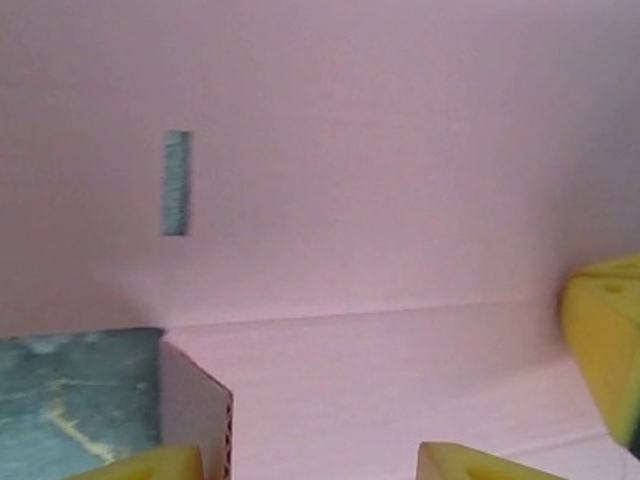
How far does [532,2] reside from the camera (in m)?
0.166

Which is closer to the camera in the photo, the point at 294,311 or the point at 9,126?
the point at 9,126

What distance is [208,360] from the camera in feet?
0.436

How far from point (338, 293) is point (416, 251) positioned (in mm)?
23

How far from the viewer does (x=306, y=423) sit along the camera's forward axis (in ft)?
0.481

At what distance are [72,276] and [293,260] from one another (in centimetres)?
4.5

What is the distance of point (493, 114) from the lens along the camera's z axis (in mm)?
164

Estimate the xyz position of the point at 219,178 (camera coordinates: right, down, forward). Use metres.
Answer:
(-0.020, -0.012, 0.130)

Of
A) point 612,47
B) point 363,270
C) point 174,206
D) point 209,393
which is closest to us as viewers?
point 209,393

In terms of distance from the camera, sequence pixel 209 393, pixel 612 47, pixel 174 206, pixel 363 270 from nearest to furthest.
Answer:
pixel 209 393
pixel 174 206
pixel 363 270
pixel 612 47

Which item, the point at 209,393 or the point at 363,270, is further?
the point at 363,270

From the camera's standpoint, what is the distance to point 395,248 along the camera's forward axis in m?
0.153

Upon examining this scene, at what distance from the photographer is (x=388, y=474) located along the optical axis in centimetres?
16.0

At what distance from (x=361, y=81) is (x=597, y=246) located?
0.298 ft

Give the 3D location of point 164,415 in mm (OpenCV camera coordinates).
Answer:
(-30, 34, 126)

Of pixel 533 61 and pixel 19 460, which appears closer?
pixel 19 460

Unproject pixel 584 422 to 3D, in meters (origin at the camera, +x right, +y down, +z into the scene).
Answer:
(0.078, 0.054, 0.195)

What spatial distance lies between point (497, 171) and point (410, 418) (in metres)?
0.065

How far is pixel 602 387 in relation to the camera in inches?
6.29

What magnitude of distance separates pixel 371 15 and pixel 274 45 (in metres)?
0.025

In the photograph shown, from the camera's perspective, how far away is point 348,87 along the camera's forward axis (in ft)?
0.466

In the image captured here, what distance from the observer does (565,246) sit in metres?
0.182

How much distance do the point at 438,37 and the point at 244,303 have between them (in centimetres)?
7.6
